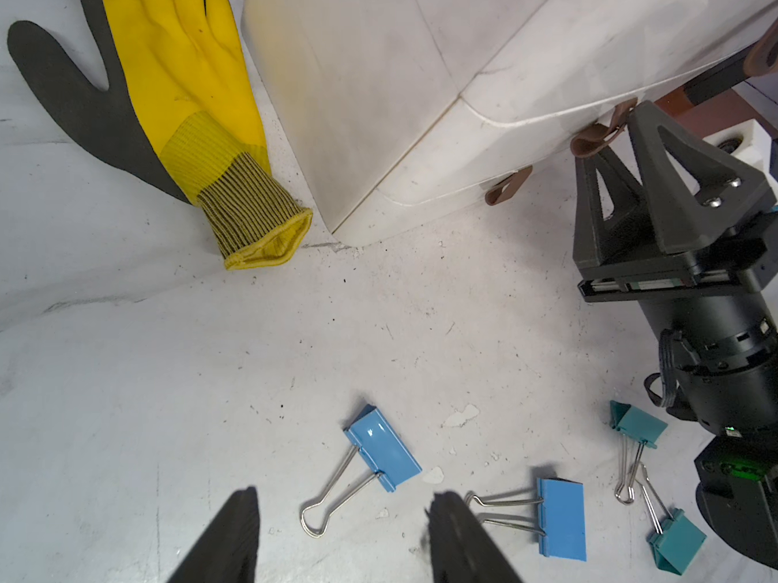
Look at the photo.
Q1. After a horizontal flip of this photo, the teal binder clip located at <676, 539> would be on which side of the gripper: left or right?
A1. left

Q2. Suppose a toy car drives from the yellow glove straight to the photo's left side. Does it have to cross the middle of the photo?
A2. no

Q3. Trimming the picture from its left side, which would disappear sooner: the teal binder clip located at <676, 539> or the yellow glove?
A3. the yellow glove

